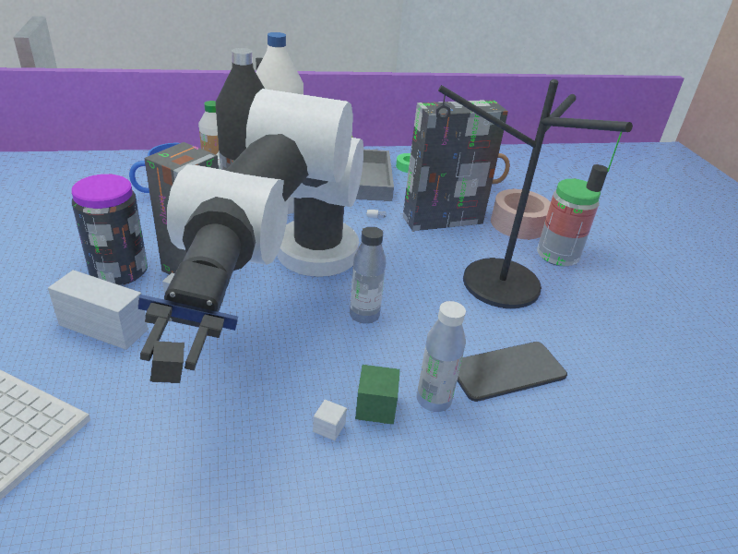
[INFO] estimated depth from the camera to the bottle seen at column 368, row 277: 83.4 centimetres
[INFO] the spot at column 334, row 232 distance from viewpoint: 95.9 centimetres
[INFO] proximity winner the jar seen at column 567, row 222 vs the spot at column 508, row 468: The spot at column 508, row 468
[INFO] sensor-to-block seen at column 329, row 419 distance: 69.6 centimetres
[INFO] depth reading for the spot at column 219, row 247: 62.3 centimetres
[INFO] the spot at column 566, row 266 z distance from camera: 104.8 centimetres
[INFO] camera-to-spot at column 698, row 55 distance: 290.7 centimetres
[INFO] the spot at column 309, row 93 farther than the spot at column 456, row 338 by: 68.8 centimetres
